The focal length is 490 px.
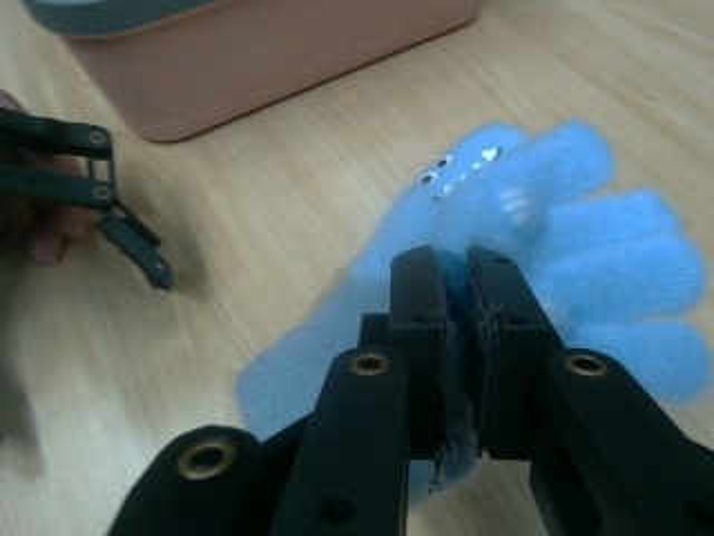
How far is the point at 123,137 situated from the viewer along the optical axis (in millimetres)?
296

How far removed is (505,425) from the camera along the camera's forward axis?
0.077 meters

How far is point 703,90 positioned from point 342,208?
23.5cm

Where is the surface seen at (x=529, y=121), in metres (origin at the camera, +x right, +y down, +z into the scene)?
(0.101, -0.085, 0.275)

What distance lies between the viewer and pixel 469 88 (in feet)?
0.964

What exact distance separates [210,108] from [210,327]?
12.7 cm

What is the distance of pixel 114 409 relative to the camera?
0.694ft

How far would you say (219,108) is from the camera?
0.281 meters

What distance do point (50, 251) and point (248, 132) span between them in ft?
0.389

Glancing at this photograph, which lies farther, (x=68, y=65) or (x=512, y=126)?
(x=68, y=65)

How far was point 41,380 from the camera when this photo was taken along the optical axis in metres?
0.222

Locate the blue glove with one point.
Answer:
[554,255]

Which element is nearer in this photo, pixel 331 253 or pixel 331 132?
pixel 331 253

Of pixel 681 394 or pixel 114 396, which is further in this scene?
pixel 114 396

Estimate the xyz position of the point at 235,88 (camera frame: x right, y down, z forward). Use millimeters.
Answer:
(-67, -100, 276)

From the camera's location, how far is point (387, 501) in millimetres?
49

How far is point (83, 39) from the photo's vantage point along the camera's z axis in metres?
0.224

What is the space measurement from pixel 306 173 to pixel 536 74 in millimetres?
159
